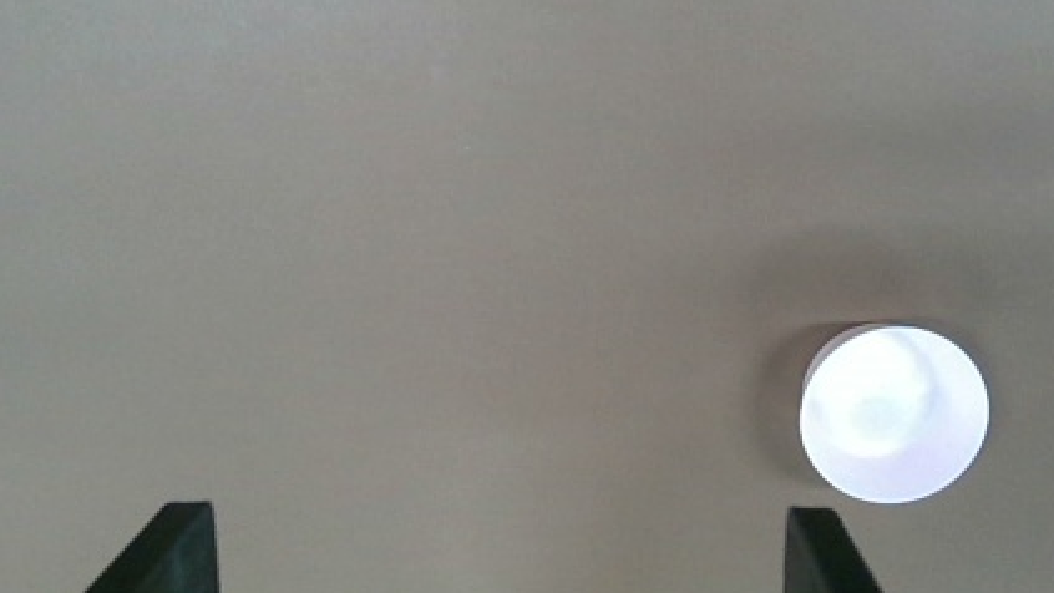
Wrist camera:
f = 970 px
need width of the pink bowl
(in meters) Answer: ~0.123 metres
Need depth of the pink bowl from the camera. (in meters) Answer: ~0.643 metres
